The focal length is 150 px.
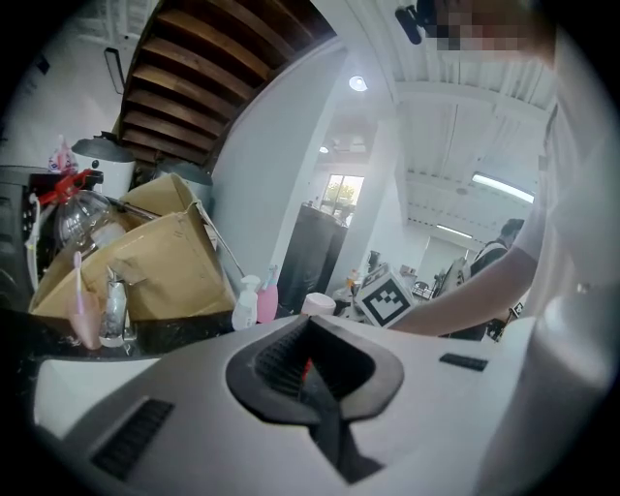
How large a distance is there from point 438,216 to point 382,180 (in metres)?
4.151

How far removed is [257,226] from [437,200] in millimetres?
4209

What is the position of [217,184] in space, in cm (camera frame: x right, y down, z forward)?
(-115.5, -76.1, 160.3)

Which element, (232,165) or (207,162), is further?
(207,162)

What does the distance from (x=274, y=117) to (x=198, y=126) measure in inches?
39.70

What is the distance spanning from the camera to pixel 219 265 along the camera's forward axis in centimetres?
40.4

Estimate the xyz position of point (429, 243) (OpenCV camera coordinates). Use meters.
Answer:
(4.911, -0.032, 4.935)

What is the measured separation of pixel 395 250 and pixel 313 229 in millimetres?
5753

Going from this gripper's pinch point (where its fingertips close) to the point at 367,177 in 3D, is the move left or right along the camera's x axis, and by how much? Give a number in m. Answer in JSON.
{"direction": "right", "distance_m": 0.614}

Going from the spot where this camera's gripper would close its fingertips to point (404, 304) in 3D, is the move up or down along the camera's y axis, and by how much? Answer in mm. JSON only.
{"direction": "down", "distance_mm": 31}

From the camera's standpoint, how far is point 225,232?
123.2 cm

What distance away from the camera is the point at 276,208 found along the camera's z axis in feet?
2.658

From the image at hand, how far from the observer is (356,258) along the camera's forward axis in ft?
4.594

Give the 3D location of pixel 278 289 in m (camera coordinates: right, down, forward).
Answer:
(-0.228, 0.341, 1.071)

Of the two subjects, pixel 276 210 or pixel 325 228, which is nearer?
pixel 276 210

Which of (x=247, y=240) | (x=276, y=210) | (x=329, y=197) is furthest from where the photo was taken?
(x=329, y=197)

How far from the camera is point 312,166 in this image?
78.6 centimetres

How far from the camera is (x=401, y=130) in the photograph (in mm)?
1328

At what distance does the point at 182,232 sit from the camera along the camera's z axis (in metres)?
0.245

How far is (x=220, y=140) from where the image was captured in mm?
1443

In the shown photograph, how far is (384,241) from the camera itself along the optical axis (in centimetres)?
547.0

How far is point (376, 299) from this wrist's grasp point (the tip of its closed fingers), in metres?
0.117

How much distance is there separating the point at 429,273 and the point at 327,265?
575.8cm

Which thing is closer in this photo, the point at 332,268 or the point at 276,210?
the point at 276,210

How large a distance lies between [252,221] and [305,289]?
70.4 centimetres

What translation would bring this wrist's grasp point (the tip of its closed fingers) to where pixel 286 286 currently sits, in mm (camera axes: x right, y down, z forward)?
(-176, 263, 960)

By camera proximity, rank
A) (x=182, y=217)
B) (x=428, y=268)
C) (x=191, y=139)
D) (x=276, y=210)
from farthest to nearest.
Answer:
(x=428, y=268), (x=191, y=139), (x=276, y=210), (x=182, y=217)
